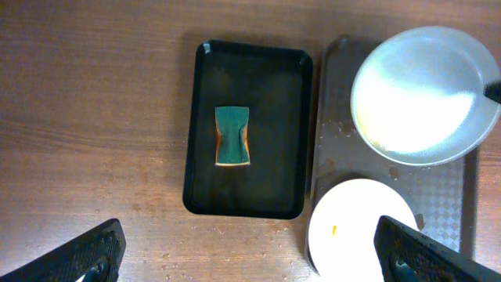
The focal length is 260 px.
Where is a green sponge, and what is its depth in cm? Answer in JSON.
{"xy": [232, 116], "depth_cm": 40.6}
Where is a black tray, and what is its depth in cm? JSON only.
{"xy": [253, 77], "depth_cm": 44.2}
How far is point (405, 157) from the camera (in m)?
0.348
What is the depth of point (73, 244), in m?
0.072
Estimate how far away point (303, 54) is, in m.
0.416
